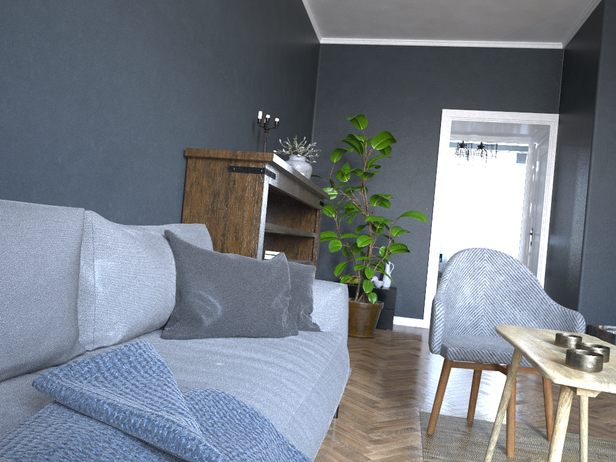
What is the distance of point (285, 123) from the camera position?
15.2 feet

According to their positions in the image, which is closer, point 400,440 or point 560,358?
point 560,358

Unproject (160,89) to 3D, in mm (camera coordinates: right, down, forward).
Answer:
(-652, -666, 2366)

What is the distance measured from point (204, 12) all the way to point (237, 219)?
110 cm

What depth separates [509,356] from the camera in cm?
210

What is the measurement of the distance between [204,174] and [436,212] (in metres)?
3.42

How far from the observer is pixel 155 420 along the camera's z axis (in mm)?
752

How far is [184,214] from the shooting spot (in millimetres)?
2659

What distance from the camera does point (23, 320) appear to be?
3.44 feet

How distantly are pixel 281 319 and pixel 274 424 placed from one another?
0.74 meters

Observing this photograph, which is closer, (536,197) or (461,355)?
(461,355)

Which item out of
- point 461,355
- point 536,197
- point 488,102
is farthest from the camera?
point 536,197

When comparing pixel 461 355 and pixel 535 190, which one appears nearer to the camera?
pixel 461 355

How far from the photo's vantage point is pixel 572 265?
4465 mm

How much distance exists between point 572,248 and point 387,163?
202cm

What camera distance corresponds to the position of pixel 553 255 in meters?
5.08

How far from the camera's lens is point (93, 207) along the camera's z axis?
6.38ft

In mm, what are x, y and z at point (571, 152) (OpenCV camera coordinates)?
(2363, -780, 4778)

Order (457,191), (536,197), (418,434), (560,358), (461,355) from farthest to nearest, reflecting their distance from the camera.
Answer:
(457,191) > (536,197) > (418,434) > (461,355) > (560,358)

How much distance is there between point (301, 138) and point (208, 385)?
172 inches

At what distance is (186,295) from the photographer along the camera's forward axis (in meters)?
1.66

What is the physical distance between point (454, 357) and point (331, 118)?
412cm

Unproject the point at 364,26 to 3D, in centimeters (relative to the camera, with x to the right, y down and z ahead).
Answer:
(58, -216, 541)
